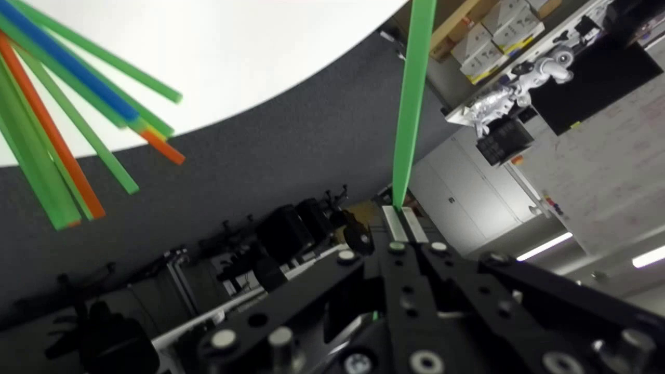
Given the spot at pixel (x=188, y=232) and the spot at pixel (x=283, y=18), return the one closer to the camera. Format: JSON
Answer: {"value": "spot at pixel (x=283, y=18)"}
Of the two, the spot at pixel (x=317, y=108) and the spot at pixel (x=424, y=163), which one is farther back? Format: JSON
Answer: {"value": "spot at pixel (x=424, y=163)"}
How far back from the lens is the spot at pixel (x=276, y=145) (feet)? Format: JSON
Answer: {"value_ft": 8.9}
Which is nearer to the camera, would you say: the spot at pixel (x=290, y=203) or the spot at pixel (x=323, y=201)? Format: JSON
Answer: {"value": "spot at pixel (x=290, y=203)"}
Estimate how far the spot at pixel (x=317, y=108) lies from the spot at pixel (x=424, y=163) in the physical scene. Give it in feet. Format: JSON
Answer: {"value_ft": 14.8}
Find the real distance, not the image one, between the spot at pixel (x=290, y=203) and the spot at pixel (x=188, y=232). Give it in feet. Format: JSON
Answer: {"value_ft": 4.5}
